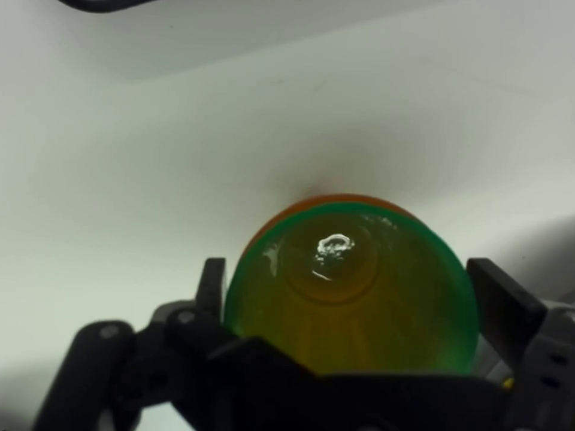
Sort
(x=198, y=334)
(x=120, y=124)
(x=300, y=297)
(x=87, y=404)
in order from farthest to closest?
(x=120, y=124)
(x=300, y=297)
(x=198, y=334)
(x=87, y=404)

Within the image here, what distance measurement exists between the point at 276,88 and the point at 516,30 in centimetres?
11.1

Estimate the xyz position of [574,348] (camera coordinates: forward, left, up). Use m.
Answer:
(0.099, -0.062, -0.029)

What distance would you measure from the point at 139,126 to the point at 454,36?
0.513ft

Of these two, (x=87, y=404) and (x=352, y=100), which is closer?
(x=87, y=404)

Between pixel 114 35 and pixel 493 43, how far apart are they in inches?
7.04

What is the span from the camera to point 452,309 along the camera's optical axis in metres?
0.164

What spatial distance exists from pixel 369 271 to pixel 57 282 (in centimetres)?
17.0

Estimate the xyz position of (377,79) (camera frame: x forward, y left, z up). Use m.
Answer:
(0.212, -0.042, 0.065)

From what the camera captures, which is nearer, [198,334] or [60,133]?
[198,334]

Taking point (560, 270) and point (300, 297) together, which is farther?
point (560, 270)

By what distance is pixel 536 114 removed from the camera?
21.3 cm

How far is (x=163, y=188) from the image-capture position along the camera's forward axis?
0.225 m

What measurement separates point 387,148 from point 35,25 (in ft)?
0.607

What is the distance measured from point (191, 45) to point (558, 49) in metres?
0.169

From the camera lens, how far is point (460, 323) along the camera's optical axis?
161 mm

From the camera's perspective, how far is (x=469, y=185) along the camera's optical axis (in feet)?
0.722

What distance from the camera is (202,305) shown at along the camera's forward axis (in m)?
0.123

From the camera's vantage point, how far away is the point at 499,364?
0.222 metres

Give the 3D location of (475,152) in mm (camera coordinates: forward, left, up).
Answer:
(217, -89, 30)

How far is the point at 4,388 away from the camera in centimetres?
25.3

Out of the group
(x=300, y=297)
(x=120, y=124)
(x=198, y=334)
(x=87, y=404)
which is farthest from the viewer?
(x=120, y=124)

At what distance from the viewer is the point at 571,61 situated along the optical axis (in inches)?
8.19
